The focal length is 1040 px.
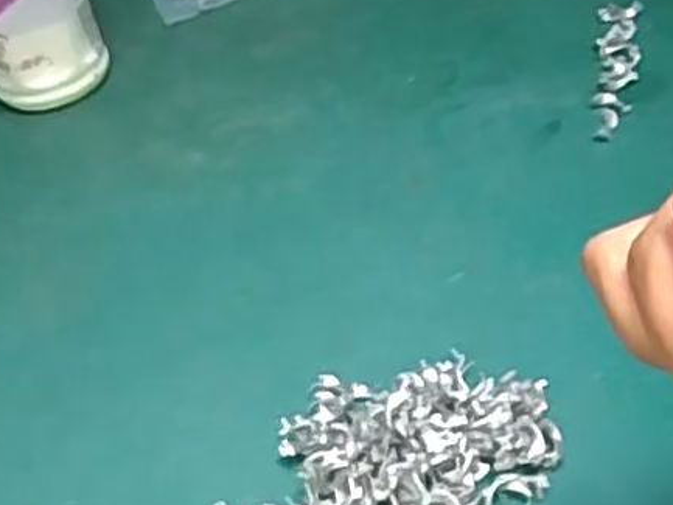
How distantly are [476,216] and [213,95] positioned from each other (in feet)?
0.582

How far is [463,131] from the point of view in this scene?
0.534 metres

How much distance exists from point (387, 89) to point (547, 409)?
0.232 meters

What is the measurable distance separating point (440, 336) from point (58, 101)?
293 mm

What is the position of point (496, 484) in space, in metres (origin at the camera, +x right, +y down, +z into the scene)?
(0.058, 0.084, 0.373)

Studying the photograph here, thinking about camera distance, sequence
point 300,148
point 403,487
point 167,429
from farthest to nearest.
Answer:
point 300,148 → point 167,429 → point 403,487

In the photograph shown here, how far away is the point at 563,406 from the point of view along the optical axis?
39.7 cm

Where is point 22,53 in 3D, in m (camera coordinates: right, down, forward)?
(-0.171, -0.108, 0.580)

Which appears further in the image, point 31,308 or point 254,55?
point 254,55

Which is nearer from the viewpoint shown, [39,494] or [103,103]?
[39,494]

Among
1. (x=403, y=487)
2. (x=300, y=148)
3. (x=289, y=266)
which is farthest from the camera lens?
(x=300, y=148)

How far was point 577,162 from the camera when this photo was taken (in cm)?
50.4

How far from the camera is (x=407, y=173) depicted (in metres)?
0.514

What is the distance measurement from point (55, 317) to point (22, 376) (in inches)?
1.31

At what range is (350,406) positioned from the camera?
41.0cm

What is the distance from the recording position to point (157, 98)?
1.952 ft

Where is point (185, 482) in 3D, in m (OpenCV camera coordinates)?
(-0.057, 0.088, 0.401)

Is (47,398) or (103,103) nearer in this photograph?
(47,398)

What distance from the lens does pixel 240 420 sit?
1.378ft

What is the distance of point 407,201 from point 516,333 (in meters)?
0.101

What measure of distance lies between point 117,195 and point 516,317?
0.222m

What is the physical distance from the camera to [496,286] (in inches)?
17.80

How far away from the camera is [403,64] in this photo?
1.898 feet
